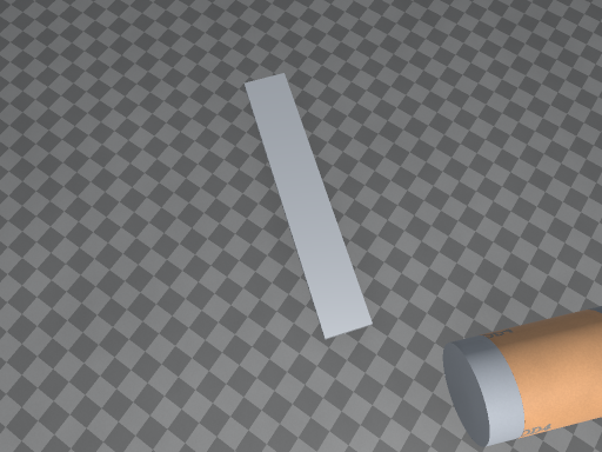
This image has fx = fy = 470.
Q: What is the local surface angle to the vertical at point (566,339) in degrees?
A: 57
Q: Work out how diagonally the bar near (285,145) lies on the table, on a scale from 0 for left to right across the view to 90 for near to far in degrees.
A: 73
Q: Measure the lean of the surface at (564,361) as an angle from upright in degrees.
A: 80
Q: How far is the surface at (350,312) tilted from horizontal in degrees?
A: 0
